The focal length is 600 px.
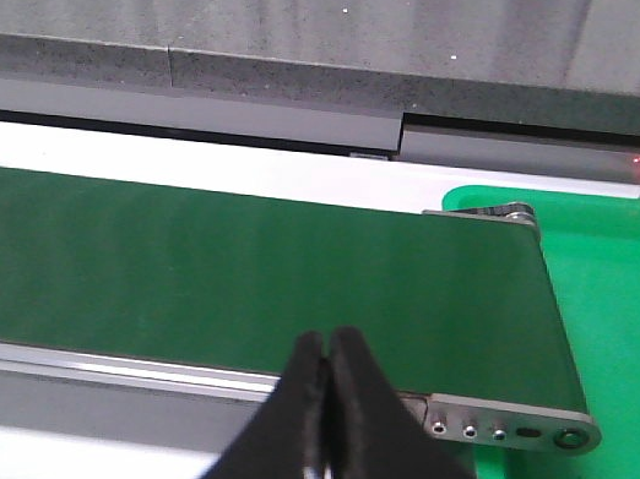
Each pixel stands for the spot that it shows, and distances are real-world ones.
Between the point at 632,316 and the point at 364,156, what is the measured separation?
0.281m

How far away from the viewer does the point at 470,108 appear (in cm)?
55.1

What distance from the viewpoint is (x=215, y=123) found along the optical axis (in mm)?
598

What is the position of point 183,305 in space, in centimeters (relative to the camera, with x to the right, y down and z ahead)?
(-7.4, 3.6, 33.2)

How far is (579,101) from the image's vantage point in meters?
0.533

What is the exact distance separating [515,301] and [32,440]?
0.280 meters

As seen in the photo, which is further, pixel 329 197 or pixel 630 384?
pixel 329 197

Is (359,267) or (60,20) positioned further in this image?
(60,20)

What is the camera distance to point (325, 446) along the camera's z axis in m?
0.086

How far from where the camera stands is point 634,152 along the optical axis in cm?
56.7

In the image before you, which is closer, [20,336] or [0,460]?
[20,336]

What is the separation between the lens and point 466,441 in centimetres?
29.7

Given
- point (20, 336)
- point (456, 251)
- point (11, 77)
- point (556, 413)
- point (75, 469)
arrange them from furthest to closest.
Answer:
point (11, 77)
point (456, 251)
point (75, 469)
point (20, 336)
point (556, 413)

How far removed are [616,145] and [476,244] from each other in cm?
27.1

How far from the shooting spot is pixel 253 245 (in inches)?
14.76

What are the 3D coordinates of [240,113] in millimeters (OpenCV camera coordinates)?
(-77, -124, 587)

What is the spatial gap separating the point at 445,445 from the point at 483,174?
0.331m

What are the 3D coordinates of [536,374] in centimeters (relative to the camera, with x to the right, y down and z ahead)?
(10.8, 6.7, 30.6)

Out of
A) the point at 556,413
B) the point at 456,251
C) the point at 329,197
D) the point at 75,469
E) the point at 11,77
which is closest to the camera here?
the point at 556,413

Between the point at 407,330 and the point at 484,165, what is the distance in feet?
1.046

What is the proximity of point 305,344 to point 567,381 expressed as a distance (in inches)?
9.42

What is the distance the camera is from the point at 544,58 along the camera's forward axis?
0.585 metres

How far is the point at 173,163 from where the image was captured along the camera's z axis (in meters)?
0.573
